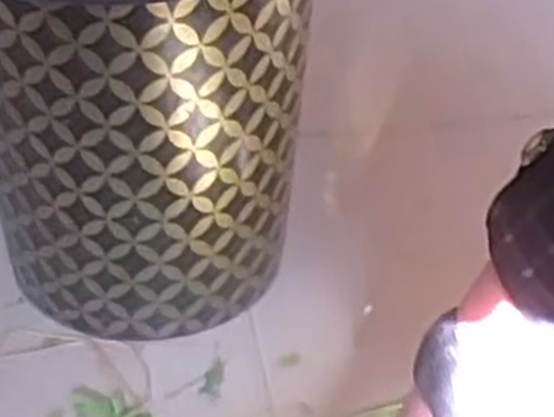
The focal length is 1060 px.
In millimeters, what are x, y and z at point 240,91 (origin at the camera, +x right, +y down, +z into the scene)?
(-19, -60, 544)

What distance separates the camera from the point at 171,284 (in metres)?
0.606

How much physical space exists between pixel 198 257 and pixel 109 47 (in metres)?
0.149

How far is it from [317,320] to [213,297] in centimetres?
6.8

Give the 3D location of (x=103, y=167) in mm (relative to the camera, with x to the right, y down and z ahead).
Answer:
(-90, -21, 546)

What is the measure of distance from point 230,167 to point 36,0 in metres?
0.146

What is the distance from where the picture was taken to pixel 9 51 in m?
0.514

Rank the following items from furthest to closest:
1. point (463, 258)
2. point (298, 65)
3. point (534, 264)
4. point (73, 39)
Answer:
point (463, 258), point (298, 65), point (73, 39), point (534, 264)

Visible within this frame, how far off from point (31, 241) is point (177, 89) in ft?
0.479

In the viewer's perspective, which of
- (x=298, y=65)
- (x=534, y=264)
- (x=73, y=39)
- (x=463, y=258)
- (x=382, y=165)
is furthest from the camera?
(x=382, y=165)

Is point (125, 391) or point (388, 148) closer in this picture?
point (125, 391)

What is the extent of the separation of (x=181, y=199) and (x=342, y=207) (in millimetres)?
212

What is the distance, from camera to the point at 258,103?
558mm

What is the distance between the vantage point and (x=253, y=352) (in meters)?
0.632

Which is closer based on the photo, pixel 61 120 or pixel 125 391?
pixel 61 120

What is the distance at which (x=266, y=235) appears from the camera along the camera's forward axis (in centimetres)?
63.3

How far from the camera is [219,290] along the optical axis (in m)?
0.628

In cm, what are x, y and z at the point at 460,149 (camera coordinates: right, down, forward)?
(13.4, -4.3, 77.4)

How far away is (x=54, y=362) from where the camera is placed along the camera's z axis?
2.018 feet

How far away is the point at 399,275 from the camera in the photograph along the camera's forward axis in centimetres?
67.5

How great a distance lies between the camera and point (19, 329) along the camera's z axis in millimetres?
639

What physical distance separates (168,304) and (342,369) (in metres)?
0.108

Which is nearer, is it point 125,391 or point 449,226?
point 125,391
